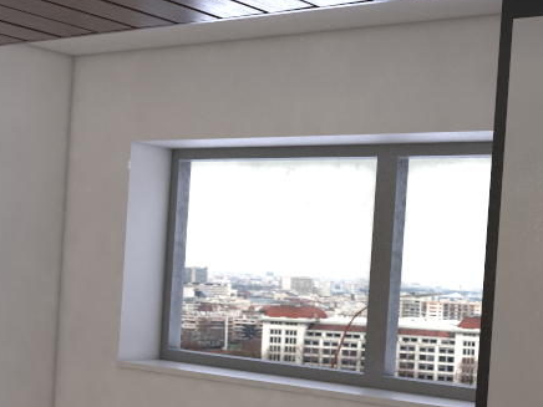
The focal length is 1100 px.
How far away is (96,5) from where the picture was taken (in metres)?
4.05

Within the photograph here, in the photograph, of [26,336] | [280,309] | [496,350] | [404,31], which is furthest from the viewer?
[26,336]

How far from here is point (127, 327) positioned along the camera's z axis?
7222mm

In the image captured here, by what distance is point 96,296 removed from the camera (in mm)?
7337

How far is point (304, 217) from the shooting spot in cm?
683

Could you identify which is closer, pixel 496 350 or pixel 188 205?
pixel 496 350

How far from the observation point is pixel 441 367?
6116 mm

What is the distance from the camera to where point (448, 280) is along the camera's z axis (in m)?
6.14

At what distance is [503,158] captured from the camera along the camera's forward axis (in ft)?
15.8

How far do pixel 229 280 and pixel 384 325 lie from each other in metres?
1.27

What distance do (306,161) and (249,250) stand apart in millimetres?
707

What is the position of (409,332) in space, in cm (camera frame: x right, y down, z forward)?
(79, 74, 627)

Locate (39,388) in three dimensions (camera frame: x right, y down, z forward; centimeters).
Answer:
(-156, 125, 743)

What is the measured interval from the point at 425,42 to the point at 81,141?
2.70 m

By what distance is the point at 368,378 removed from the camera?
6.36 metres

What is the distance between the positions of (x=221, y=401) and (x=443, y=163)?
1932mm

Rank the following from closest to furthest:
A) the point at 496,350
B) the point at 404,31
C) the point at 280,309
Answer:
the point at 496,350
the point at 404,31
the point at 280,309

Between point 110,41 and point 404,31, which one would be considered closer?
point 404,31

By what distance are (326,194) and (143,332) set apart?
161cm

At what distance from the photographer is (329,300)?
21.8ft

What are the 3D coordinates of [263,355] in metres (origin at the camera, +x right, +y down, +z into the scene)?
(-0.05, 0.96, 6.94)

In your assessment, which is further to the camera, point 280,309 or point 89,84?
point 89,84

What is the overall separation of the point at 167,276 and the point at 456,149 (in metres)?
2.32
